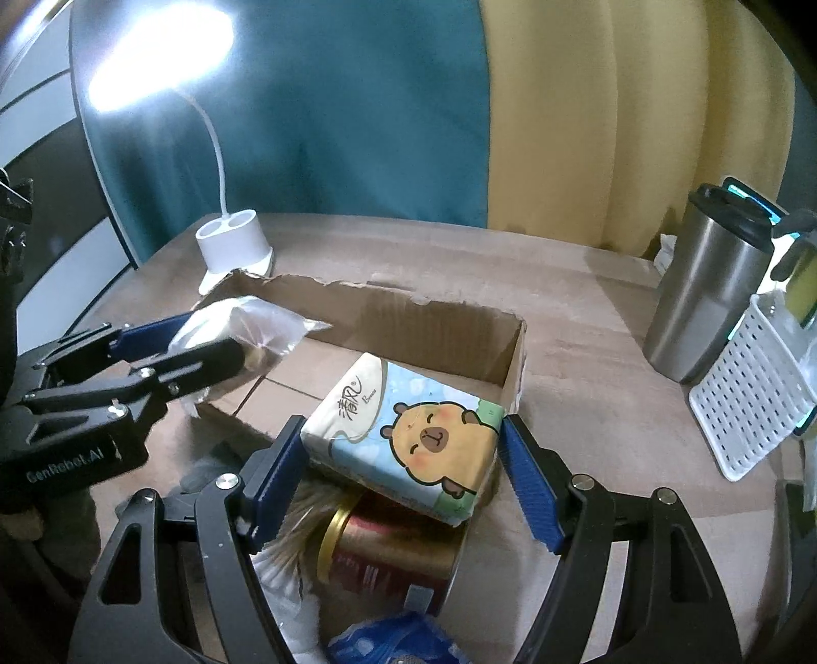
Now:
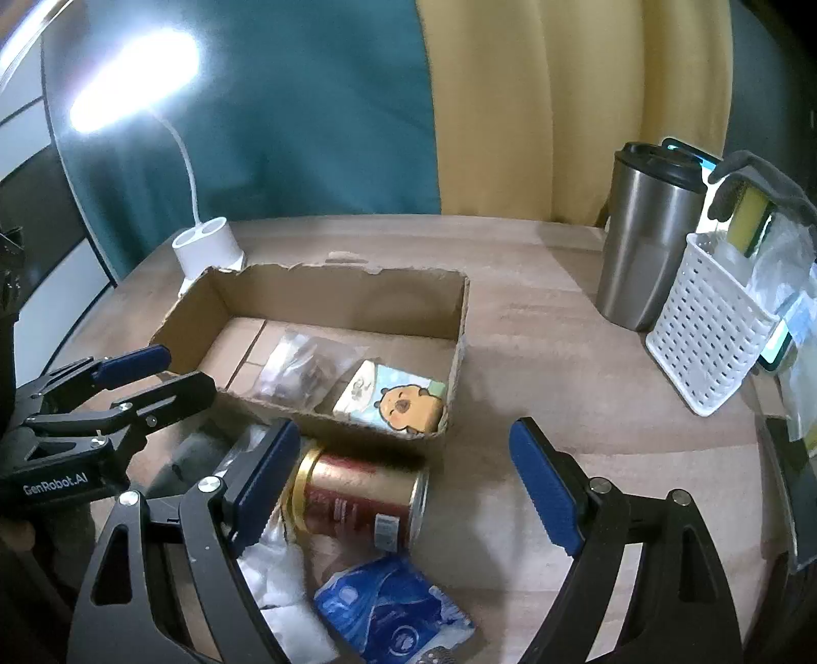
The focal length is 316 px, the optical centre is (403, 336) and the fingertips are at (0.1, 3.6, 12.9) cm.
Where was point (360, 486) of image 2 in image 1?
[395, 555]
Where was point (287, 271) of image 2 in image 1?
[323, 287]
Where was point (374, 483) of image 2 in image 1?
[410, 553]
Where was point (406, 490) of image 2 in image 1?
[444, 564]
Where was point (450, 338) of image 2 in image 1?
[496, 382]
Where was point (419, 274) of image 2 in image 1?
[471, 311]
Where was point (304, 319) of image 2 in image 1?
[337, 340]
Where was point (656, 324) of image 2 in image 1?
[703, 381]
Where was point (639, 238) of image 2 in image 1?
[701, 290]
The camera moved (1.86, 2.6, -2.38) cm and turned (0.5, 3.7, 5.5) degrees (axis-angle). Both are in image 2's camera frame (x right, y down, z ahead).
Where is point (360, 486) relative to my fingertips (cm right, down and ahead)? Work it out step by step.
Same point in image 1: (395, 555)
Lens distortion: too large to triangulate
Depth by eye: about 13.8 cm
Right of the camera: about -2.1 cm
Down from the camera: about 7.2 cm
From the fingertips = (right, down, depth) - fingertips = (-2.1, 7.2, 13.8) - (0.1, 3.6, 12.9) = (-2.2, 3.6, 0.9) cm
Between the fingers? no
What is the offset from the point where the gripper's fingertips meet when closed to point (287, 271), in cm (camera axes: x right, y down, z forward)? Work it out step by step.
Same point in image 1: (323, 287)
Lens distortion: too large to triangulate
Depth by eye: about 25.4 cm
Right of the camera: about -10.0 cm
Down from the camera: about -5.6 cm
From the fingertips = (right, down, depth) - fingertips = (-10.0, -5.6, 25.4) - (0.1, 3.6, 12.9) = (-10.1, -9.2, 12.5) cm
Between the fingers? no
